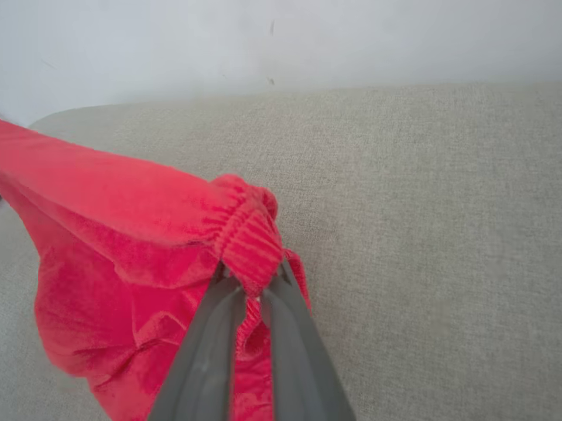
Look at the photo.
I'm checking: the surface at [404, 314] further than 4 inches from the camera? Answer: yes
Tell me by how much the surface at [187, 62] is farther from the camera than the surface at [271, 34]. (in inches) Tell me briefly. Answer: That's about 3.2 inches.
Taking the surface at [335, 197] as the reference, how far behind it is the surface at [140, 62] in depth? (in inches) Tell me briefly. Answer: Close to 11.7 inches.
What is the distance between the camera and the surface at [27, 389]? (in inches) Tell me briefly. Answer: Approximately 8.0 inches.
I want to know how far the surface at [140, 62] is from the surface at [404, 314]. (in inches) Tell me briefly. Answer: About 22.9 inches apart.
